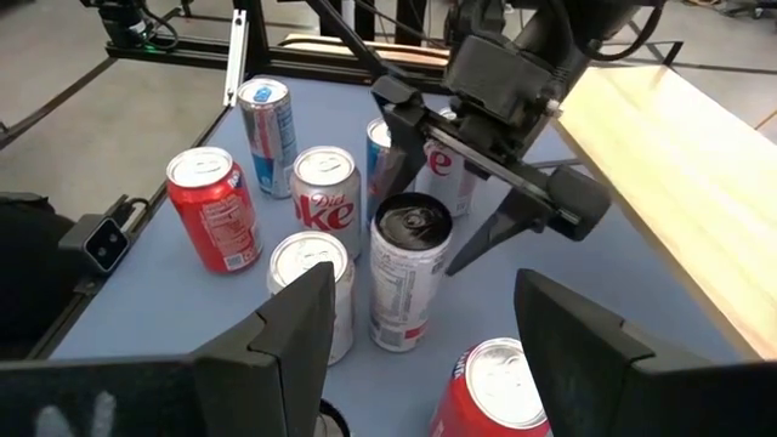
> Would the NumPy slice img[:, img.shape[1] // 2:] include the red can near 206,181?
no
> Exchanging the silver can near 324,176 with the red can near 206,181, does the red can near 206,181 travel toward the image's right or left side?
right
